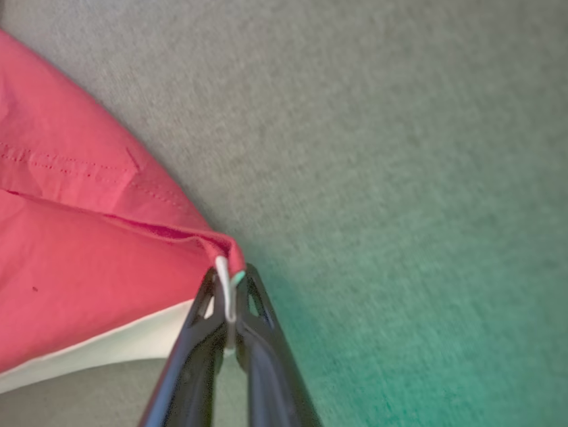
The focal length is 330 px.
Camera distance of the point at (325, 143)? 108 mm.
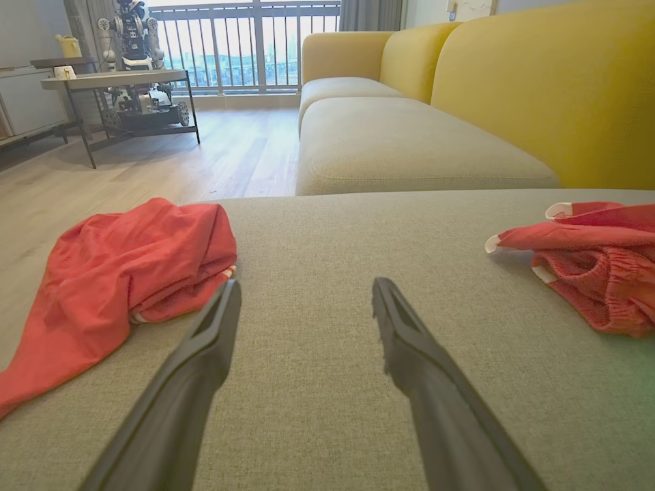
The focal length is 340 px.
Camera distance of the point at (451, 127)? 987 mm.
